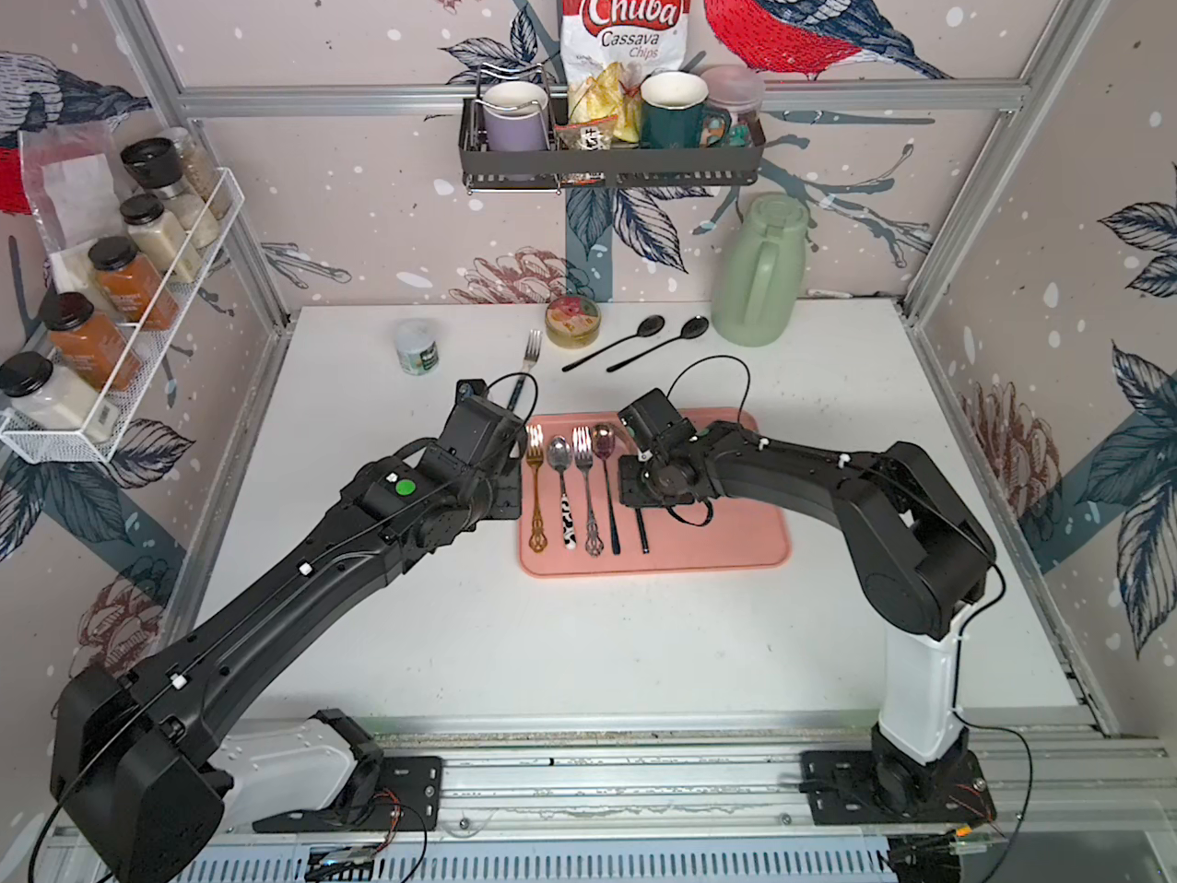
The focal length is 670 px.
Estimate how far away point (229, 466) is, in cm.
108.6
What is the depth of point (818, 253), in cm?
123.1
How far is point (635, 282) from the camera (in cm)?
124.8
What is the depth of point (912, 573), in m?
0.51
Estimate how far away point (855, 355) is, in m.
1.17
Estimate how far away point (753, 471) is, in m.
0.65
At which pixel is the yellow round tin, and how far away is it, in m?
(572, 322), 1.170 m
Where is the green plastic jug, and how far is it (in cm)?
(757, 288), 102.2 cm
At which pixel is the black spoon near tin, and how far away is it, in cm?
(653, 323), 120.3 cm
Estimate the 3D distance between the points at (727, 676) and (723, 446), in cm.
32.8
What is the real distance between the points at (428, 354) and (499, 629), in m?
0.46
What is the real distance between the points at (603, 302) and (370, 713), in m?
0.76
